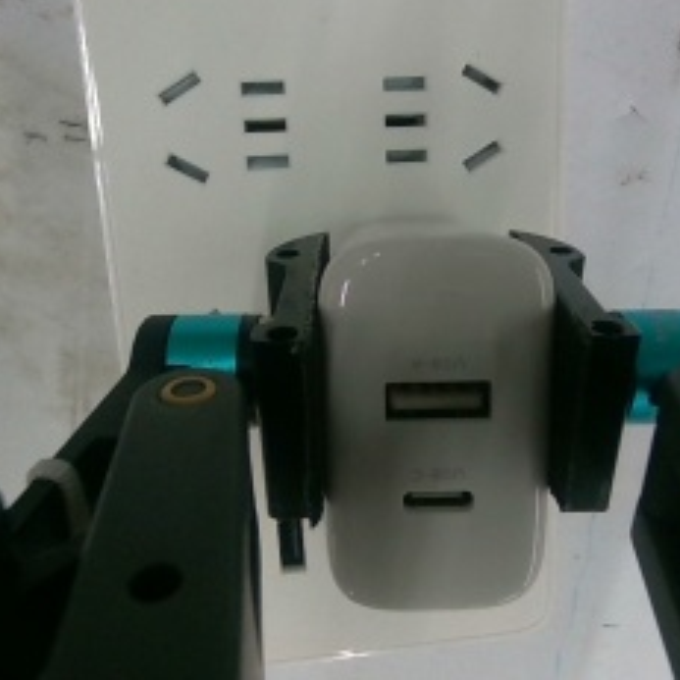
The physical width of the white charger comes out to 0.031 meters.
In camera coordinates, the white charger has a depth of 0.087 meters.
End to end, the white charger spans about 0.058 meters.
